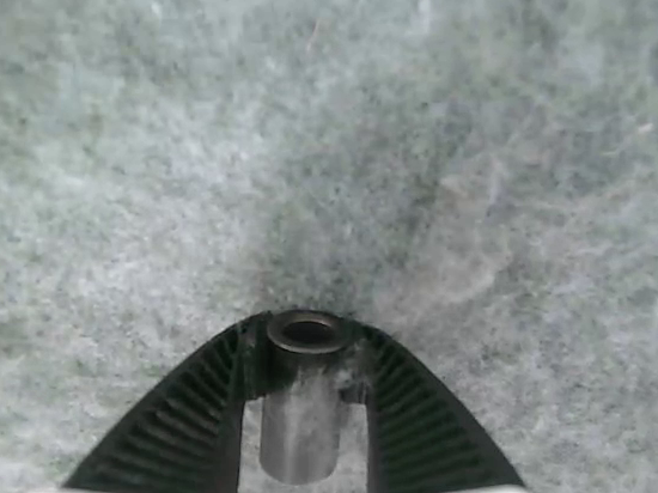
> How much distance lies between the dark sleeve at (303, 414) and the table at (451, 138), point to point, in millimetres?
approx. 63 millimetres
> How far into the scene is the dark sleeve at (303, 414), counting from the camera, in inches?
approx. 4.3 inches
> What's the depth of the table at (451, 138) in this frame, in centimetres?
approx. 10.4 centimetres
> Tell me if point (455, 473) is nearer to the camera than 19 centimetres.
yep
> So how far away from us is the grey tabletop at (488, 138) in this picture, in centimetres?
approx. 10.4 centimetres
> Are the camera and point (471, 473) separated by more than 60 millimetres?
yep
